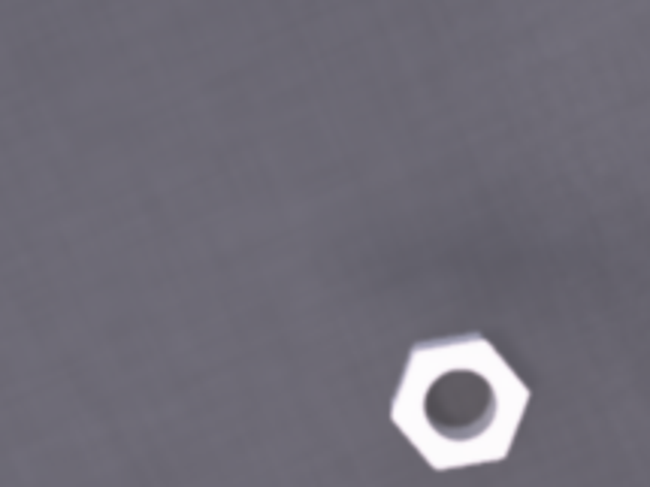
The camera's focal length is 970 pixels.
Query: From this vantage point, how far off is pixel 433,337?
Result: 13.0 inches.
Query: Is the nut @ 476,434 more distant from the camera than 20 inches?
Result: Nope.
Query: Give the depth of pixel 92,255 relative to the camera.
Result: 13.2 inches.
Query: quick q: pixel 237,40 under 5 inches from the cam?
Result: Nope.
